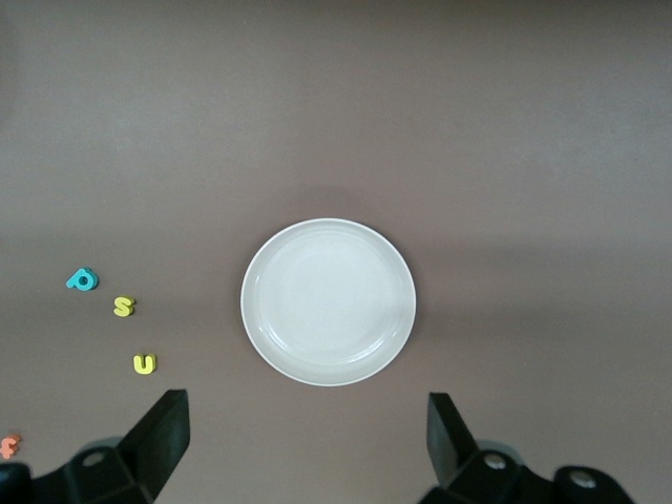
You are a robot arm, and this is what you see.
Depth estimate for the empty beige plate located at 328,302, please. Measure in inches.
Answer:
19.0in.
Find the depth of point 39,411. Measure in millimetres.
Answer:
522mm.
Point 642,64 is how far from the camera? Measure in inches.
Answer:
17.0in.
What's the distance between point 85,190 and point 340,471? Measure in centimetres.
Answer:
46.9cm.
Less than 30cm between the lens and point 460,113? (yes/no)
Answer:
No.
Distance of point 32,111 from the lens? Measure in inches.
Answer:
17.9in.
